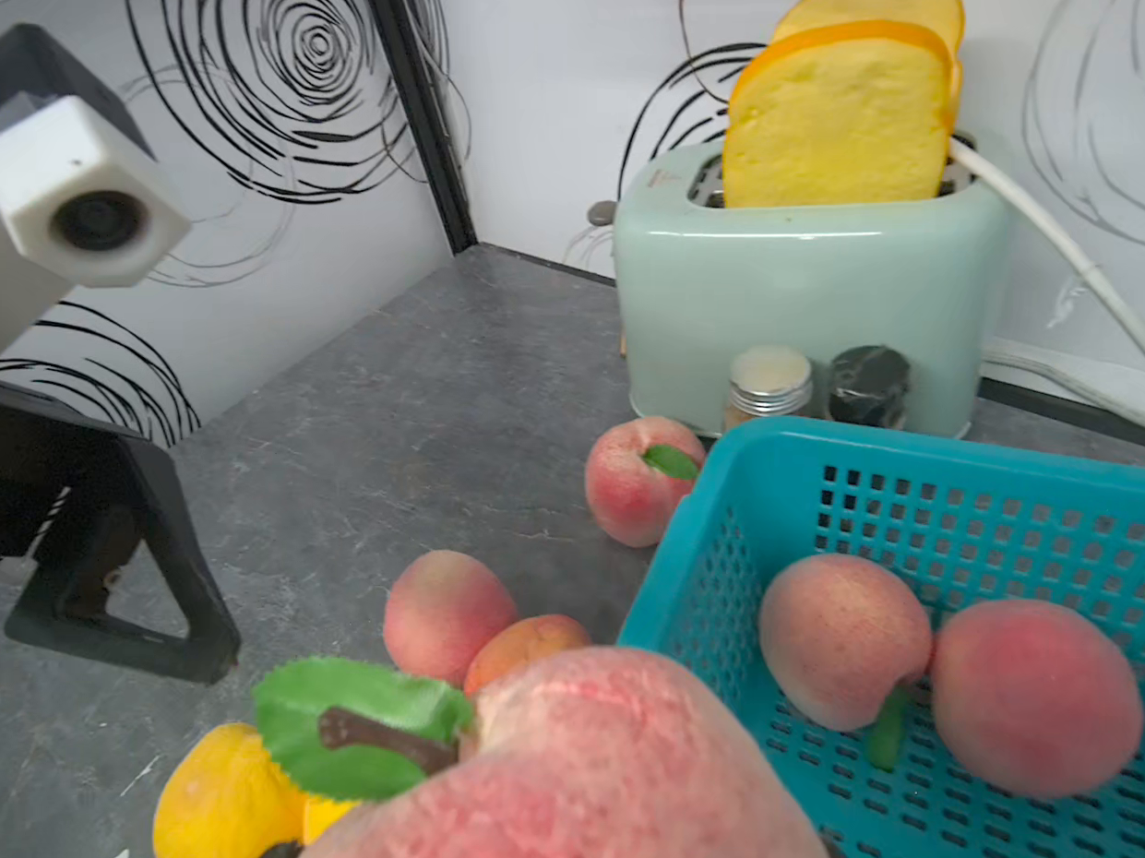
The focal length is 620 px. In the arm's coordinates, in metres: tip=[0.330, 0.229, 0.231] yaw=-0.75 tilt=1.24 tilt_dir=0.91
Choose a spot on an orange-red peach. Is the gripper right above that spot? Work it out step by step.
Orange-red peach: at (632, 492)
Spot straight below the gripper: (553, 809)
Gap right in the image ≈ 0.004 m
Gap up in the image ≈ 0.211 m
Image right, in the arm's axes = (cos(yaw), sin(yaw)) = (cos(-0.75), sin(-0.75)) = (0.732, -0.682)
Image up, in the arm's axes = (-sin(yaw), cos(yaw)) = (0.682, 0.732)
Move = gap right × image right + gap up × image up = 0.004 × (0.732, -0.682) + 0.211 × (0.682, 0.732) = (0.147, 0.152) m
New position = tip + move = (0.330, 0.229) + (0.147, 0.152) = (0.477, 0.381) m
Distance to move = √(0.147² + 0.152²) = 0.211 m
Lined up (within 0.02 m)? 0.211 ≥ 0.02, so no
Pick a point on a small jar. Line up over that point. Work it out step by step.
Small jar: at (773, 373)
Spot straight below the gripper: (553, 809)
Gap right in the image ≈ 0.088 m
Gap up in the image ≈ 0.228 m
Image right, in the arm's axes = (cos(yaw), sin(yaw)) = (cos(-0.75), sin(-0.75)) = (0.732, -0.682)
Image up, in the arm's axes = (-sin(yaw), cos(yaw)) = (0.682, 0.732)
Move = gap right × image right + gap up × image up = 0.088 × (0.732, -0.682) + 0.228 × (0.682, 0.732) = (0.220, 0.107) m
New position = tip + move = (0.330, 0.229) + (0.220, 0.107) = (0.550, 0.336) m
Distance to move = √(0.220² + 0.107²) = 0.245 m
Lined up already (within 0.02 m)? 0.245 ≥ 0.02, so no
